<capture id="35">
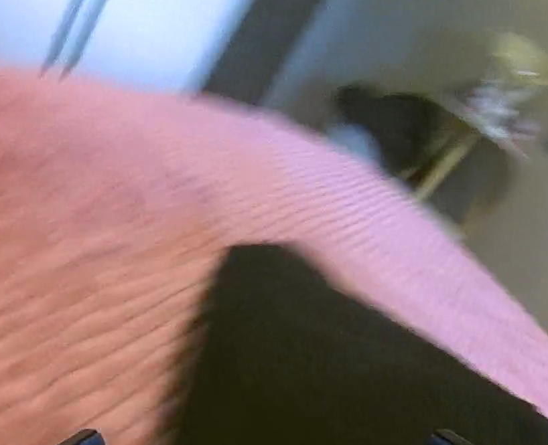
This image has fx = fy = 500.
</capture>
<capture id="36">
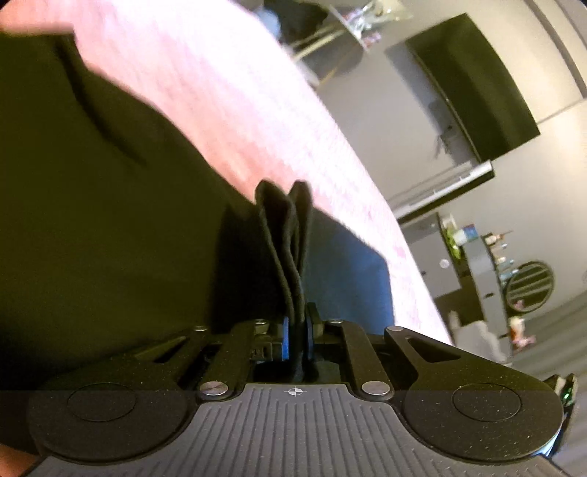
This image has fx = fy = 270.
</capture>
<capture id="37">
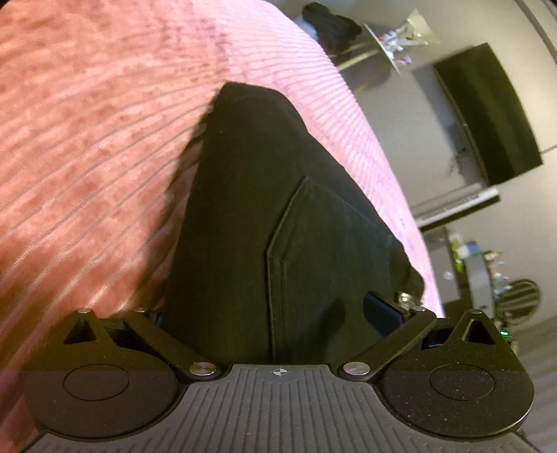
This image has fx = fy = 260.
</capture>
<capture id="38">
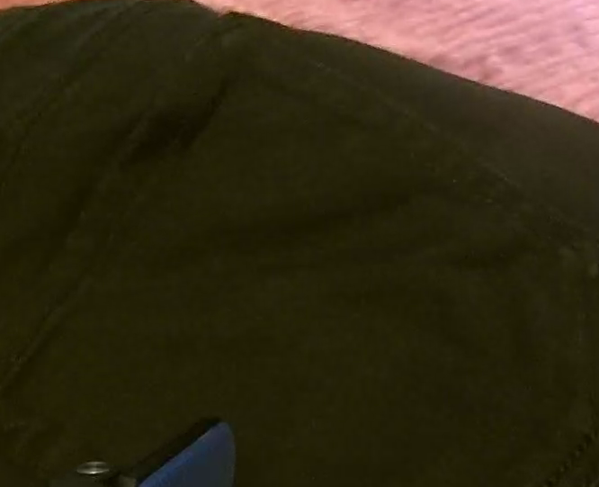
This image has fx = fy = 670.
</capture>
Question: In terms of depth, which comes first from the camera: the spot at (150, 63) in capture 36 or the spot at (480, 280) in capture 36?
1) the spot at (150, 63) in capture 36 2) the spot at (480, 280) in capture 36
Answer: 1)

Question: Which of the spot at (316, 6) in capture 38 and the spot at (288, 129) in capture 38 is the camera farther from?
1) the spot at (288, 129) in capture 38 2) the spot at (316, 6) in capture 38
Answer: 2)

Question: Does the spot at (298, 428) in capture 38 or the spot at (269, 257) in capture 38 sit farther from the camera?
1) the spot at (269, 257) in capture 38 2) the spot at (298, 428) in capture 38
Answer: 1)

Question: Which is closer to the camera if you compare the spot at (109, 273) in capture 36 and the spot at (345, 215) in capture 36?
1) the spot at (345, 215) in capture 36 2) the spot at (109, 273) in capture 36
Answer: 2)

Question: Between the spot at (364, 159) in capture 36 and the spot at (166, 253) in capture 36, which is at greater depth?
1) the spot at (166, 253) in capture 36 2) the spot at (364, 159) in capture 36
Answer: 2)

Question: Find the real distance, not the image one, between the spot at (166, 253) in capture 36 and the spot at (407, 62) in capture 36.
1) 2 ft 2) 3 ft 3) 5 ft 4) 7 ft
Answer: 4)

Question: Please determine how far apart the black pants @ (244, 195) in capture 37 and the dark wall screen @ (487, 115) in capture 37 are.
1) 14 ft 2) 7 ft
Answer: 2)

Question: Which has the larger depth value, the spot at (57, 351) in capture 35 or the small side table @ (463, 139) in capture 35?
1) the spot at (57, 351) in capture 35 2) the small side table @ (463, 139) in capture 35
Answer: 2)

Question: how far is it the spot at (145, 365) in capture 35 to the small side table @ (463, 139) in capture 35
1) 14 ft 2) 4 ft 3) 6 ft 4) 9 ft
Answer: 3)

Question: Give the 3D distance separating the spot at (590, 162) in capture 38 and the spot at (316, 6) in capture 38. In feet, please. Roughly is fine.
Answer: 1 ft

